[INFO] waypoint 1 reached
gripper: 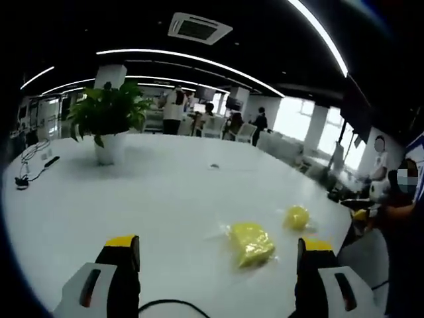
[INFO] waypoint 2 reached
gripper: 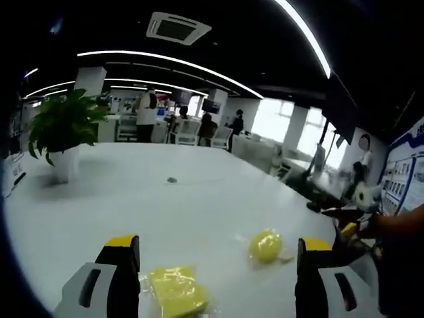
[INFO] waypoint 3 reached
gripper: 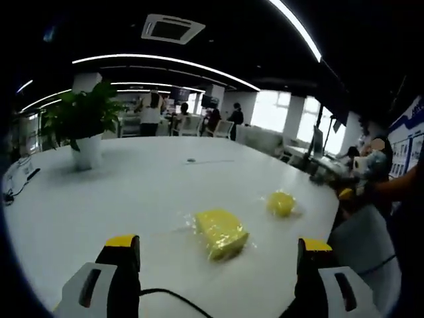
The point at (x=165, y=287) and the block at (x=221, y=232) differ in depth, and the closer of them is the point at (x=165, y=287).
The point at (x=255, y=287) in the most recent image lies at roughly 16.3 centimeters from the camera.
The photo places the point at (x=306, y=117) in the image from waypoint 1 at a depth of 407.1 centimeters.
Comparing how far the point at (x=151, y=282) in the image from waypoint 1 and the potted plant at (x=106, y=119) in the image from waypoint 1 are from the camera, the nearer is the point at (x=151, y=282) in the image from waypoint 1.
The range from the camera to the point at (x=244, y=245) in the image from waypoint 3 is 23.8 centimeters.
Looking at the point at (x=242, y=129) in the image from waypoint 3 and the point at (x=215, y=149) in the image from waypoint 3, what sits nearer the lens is the point at (x=215, y=149) in the image from waypoint 3.
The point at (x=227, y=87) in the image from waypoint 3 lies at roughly 574.2 centimeters from the camera.
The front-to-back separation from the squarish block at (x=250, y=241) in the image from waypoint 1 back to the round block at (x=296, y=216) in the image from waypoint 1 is 10.8 centimeters.
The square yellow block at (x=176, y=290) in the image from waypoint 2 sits 14.7 centimeters from the camera.
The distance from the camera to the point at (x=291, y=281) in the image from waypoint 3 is 17.0 centimeters.
